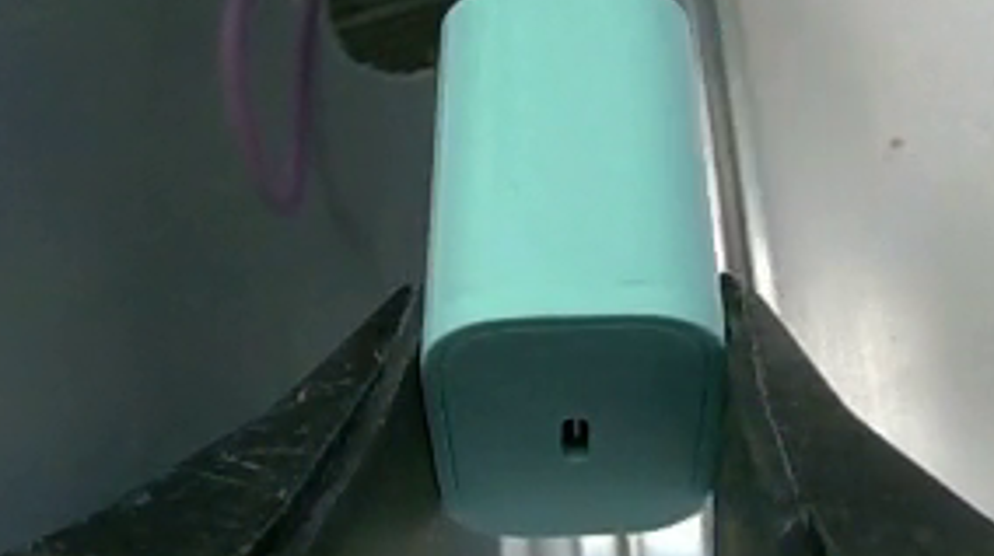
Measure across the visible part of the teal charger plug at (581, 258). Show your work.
True span ~ 2.6 cm
Edges: (428, 258), (712, 258)
Apparent span = 712 - 428 = 284 px
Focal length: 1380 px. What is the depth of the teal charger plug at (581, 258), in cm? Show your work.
Distance from the camera = focal length * true span / apparent span = 1380 * 2.6 / 284 = 12.6 cm
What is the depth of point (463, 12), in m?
0.143
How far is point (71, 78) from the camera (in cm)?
59.7
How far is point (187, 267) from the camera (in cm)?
54.0
